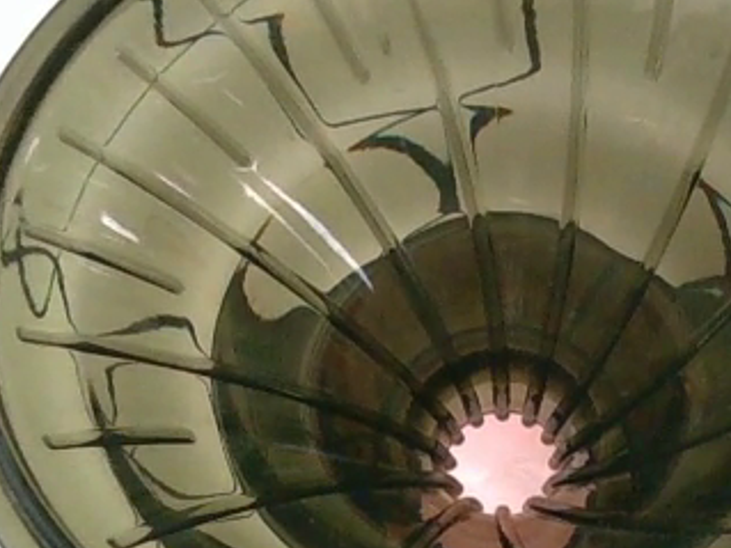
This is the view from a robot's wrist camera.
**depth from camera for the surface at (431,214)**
143 mm

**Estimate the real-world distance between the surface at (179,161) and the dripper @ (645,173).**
65 mm

